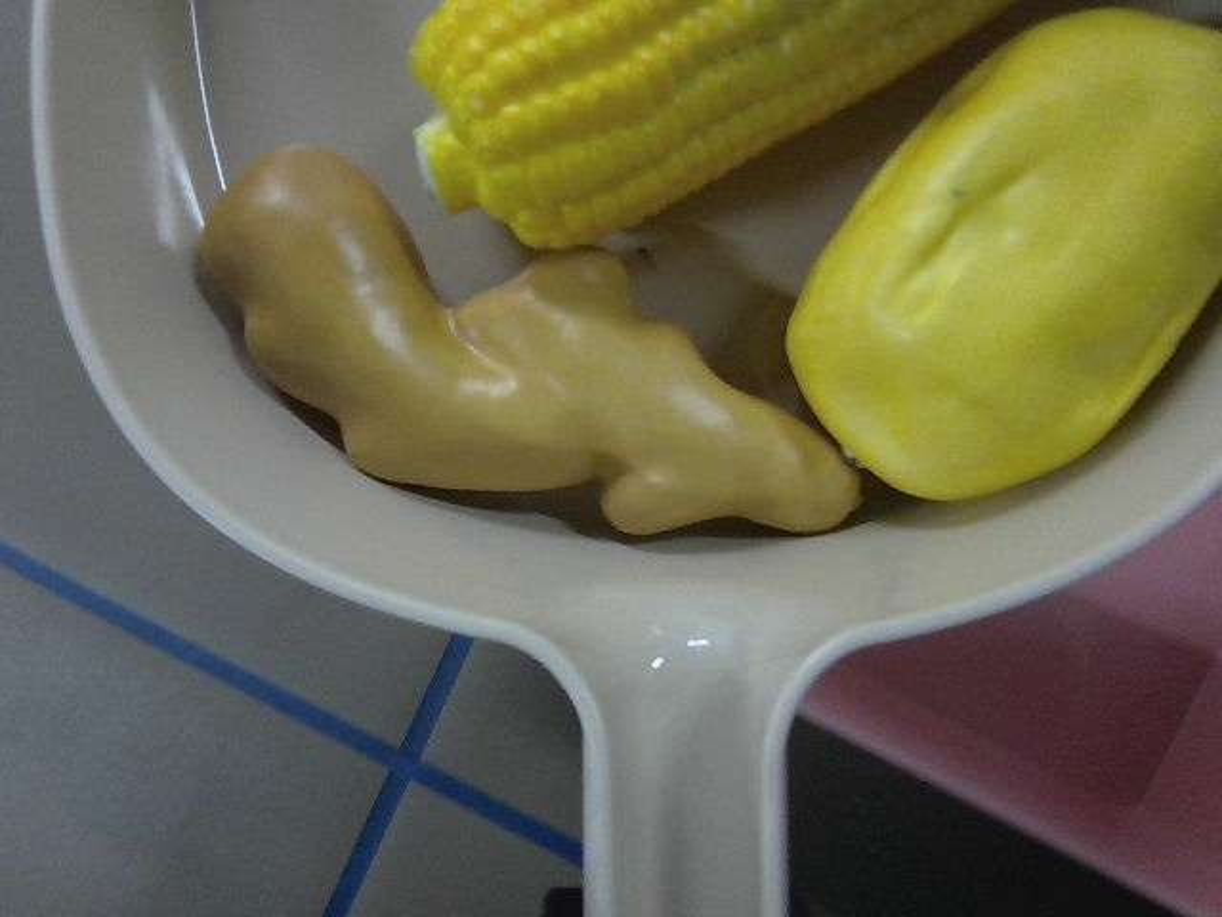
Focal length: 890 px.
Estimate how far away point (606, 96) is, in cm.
13.8
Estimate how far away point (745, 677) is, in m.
0.132
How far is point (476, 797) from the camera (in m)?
0.385
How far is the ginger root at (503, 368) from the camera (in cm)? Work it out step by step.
Physical span ~ 12.6 cm
Edges: (203, 259), (857, 498)
Span in pixels = sqrt((857 - 203)**2 + (498 - 259)**2) = 696 px
Depth = focal length * physical span / span in pixels = 890 * 12.6 / 696 = 16.1 cm
